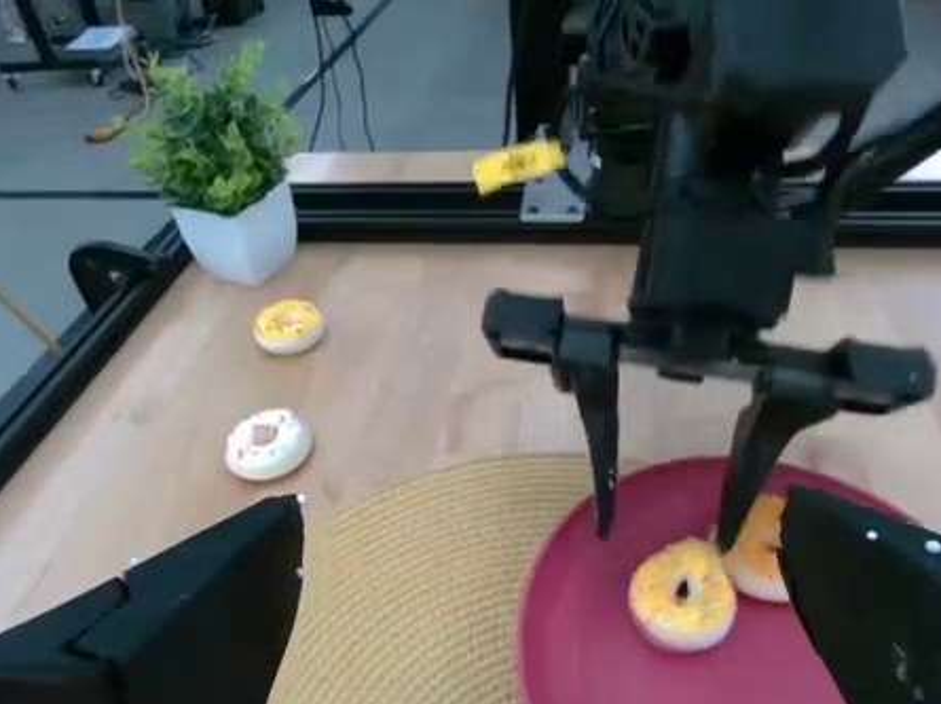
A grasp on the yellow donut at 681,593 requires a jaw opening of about four centimetres.
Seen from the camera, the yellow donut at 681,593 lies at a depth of twenty-nine centimetres.
